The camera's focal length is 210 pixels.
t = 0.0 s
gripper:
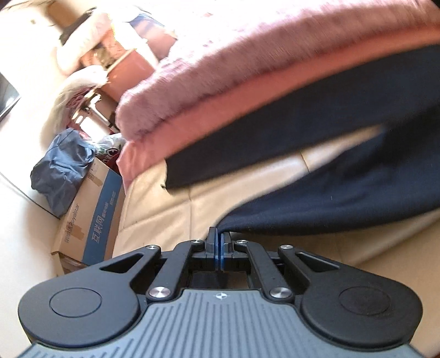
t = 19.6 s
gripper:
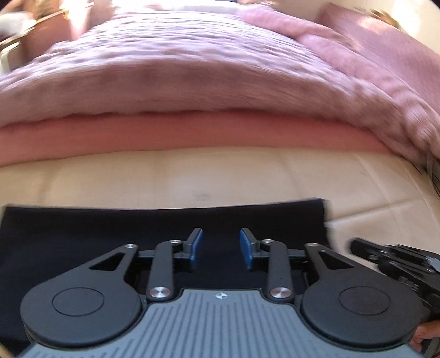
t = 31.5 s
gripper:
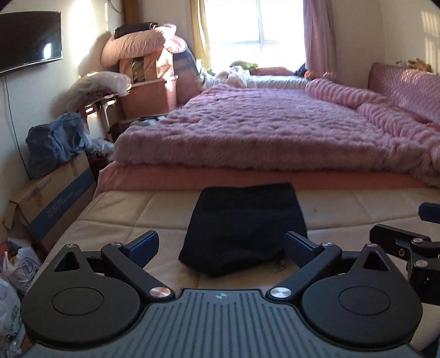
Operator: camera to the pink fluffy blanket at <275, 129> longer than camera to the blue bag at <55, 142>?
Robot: No
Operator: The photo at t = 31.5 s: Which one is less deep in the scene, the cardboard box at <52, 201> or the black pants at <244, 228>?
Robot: The black pants
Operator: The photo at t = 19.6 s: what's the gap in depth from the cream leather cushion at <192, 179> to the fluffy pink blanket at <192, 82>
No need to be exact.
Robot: 4 cm
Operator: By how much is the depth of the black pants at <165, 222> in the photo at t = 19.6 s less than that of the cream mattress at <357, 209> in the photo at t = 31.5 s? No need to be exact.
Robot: 25 cm
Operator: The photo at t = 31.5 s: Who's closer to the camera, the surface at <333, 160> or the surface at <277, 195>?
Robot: The surface at <277, 195>
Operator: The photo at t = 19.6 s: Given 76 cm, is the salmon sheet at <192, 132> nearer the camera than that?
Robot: Yes
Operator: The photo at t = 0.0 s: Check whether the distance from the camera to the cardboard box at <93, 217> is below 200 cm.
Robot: Yes
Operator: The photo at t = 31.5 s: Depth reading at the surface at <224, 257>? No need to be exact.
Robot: 35 cm
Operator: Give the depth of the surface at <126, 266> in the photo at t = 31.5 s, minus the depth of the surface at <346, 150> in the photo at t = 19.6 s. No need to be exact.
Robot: -31 cm
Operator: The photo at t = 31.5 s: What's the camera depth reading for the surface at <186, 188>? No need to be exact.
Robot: 62 cm
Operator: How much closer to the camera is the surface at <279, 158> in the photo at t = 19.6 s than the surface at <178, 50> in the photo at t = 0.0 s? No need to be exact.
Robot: 87 cm
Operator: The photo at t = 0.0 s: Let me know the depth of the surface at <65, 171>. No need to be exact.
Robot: 94 cm
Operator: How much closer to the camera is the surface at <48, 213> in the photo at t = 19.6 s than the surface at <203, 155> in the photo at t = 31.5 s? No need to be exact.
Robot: 45 cm
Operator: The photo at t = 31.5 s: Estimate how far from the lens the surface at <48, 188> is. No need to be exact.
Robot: 94 cm
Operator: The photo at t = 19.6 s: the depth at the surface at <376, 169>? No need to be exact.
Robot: 36 cm
